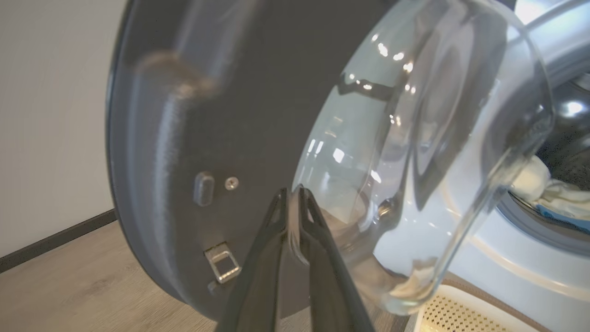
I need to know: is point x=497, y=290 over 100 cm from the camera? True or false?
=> false
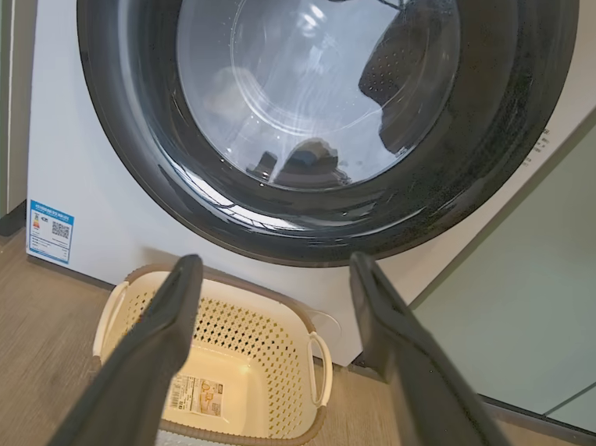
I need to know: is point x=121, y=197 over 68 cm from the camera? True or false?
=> false
